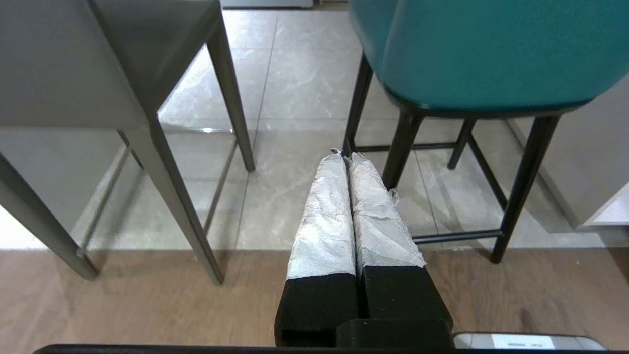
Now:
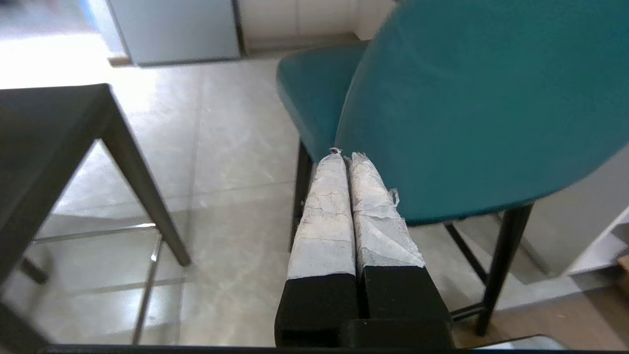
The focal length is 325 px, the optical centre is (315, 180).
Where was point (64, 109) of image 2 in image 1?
[189, 12]
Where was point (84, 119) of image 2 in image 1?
[203, 20]
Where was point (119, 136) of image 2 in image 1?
[220, 43]
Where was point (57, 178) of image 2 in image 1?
[187, 55]
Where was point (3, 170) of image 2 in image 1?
[157, 43]
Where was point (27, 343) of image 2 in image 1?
[167, 153]
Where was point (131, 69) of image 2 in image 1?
hidden
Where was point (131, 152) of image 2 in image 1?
[226, 59]
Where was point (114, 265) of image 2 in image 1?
[196, 163]
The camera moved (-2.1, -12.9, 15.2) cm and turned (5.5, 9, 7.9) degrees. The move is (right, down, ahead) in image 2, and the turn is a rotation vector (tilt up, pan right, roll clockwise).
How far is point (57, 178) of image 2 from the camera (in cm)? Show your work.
In image 1: (187, 55)
Lens distortion: small
Without the rotation = (187, 55) rotated by (-5.5, -9, -7.9) degrees = (114, 104)
Shift in y = 104 - 178 = -74 px
Pixels from centre = 104 - 180 = -76 px
Depth = (focal length · move down - pixels from centre · move ahead) / shift = (325 · (-12.9) - (-76) · 15.2) / (-74) = (-4192.5 - (-1155.2)) / (-74) = -3037.3 / (-74) = 41.0 cm
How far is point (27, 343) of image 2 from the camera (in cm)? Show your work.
In image 1: (167, 153)
Lens distortion: small
Without the rotation = (167, 153) rotated by (-5.5, -9, -7.9) degrees = (100, 209)
Shift in y = 209 - 343 = -134 px
Pixels from centre = 209 - 180 = 29 px
Depth = (focal length · move down - pixels from centre · move ahead) / shift = (325 · (-12.9) - 29 · 15.2) / (-134) = (-4192.5 - 440.8) / (-134) = -4633.3 / (-134) = 34.6 cm
